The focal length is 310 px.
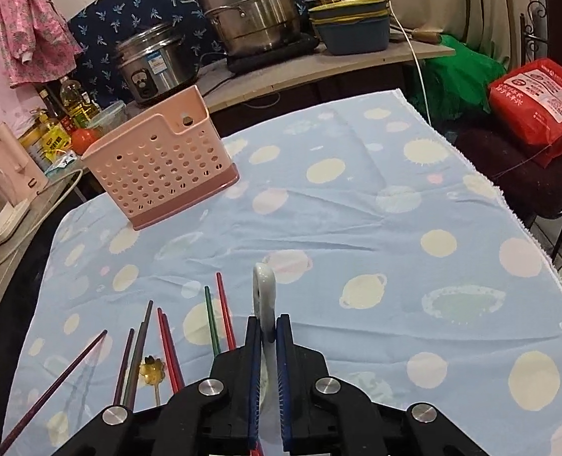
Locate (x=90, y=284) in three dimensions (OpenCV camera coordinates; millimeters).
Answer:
(-277, 78, 386)

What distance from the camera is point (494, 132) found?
2.563 feet

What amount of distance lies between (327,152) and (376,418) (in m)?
0.40

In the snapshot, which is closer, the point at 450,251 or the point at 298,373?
the point at 298,373

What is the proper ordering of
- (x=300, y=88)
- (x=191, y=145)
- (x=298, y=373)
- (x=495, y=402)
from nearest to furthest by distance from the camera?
(x=298, y=373) < (x=495, y=402) < (x=191, y=145) < (x=300, y=88)

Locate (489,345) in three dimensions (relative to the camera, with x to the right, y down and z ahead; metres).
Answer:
(0.157, 0.084, 0.180)

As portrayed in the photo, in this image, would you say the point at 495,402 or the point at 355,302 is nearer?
the point at 495,402

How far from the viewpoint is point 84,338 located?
313 millimetres

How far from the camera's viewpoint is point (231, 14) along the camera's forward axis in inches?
27.95

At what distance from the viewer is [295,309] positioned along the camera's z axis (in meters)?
0.26

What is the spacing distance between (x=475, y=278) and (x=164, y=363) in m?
0.29

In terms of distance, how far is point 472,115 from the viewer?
0.79 meters

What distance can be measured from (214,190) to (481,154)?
0.78 m

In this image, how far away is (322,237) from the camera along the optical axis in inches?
12.27

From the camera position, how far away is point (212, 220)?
15.53 inches

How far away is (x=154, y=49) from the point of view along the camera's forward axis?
0.82 m

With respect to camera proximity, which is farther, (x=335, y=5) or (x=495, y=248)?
(x=335, y=5)

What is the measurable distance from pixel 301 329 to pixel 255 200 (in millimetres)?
196

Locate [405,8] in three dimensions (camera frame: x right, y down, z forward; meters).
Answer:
(0.466, -0.823, 0.867)

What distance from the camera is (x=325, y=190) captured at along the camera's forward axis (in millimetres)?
364

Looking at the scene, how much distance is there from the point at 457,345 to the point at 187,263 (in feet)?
0.95

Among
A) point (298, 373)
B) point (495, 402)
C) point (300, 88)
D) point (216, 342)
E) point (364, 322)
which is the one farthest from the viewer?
point (300, 88)

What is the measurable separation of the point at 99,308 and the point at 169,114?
286 mm
